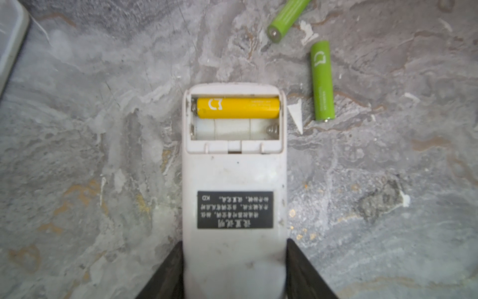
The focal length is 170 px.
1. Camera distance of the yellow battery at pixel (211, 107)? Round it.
The camera sees the yellow battery at pixel (211, 107) at a depth of 0.09 m.
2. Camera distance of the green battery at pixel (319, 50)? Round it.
The camera sees the green battery at pixel (319, 50) at a depth of 0.10 m.
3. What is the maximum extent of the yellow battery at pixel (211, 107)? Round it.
In real life, the yellow battery at pixel (211, 107) is about 0.04 m long.
